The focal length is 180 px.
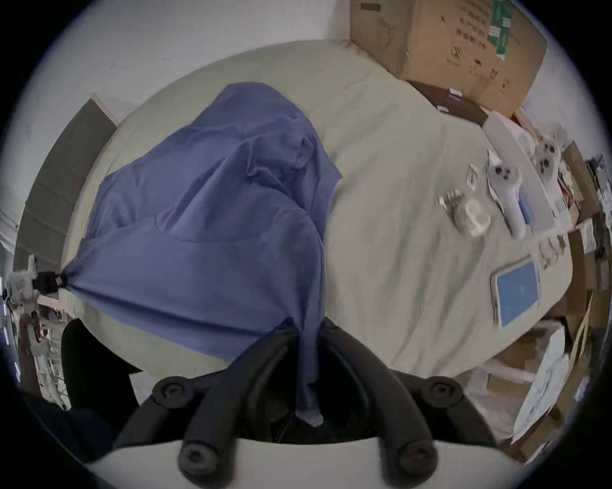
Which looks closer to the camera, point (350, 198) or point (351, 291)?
point (351, 291)

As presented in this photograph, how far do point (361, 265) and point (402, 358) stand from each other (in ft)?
0.341

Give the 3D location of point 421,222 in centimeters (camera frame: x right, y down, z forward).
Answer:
(13.0, -2.6, 17.6)

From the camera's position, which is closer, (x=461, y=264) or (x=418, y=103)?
(x=461, y=264)

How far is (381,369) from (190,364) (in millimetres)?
202

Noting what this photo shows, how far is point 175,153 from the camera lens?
0.215 metres

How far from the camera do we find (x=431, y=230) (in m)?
0.172

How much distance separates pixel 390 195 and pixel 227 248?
18.8cm

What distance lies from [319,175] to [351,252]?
0.088 m

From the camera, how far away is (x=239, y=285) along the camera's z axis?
16.2cm

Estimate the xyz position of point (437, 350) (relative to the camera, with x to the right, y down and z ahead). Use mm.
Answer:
(136, 110, 133)

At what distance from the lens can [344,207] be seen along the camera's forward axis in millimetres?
187

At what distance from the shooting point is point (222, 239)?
0.176m

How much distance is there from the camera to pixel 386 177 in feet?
0.640

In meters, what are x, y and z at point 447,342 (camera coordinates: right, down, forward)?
(0.149, 0.103, 0.134)

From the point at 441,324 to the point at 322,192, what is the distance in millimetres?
189

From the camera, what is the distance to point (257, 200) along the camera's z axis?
182mm

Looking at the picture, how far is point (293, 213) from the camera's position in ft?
0.561

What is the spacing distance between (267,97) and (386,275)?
31.7 cm

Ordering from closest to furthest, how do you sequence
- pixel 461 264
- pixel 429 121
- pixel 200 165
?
pixel 461 264
pixel 200 165
pixel 429 121

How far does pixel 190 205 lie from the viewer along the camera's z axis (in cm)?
17.5

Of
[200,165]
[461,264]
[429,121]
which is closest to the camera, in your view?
[461,264]
